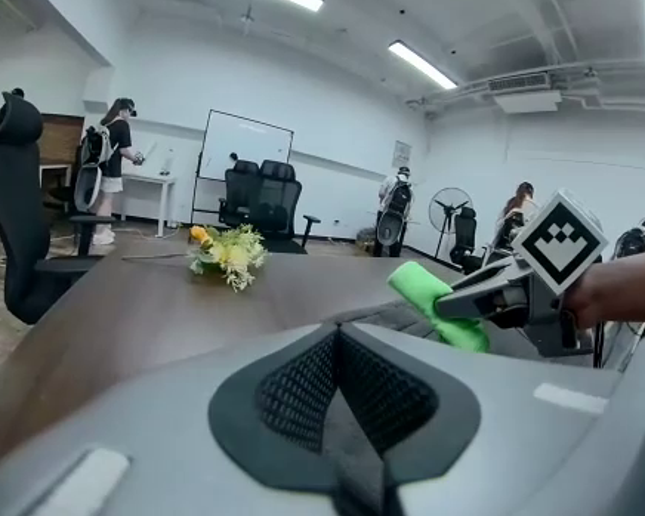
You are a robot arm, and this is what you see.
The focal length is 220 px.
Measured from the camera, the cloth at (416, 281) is 0.9 ft away.
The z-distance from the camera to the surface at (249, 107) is 8.7 ft.
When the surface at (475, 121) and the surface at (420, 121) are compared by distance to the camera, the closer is the surface at (475, 121).
